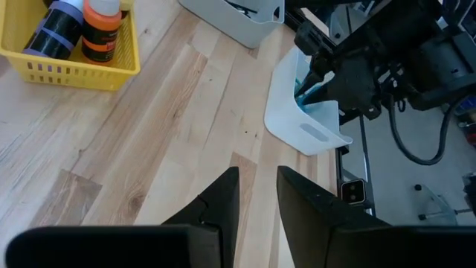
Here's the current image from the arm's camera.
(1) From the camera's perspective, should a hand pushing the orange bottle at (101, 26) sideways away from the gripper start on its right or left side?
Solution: Right.
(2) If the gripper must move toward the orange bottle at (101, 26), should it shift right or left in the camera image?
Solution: Left.
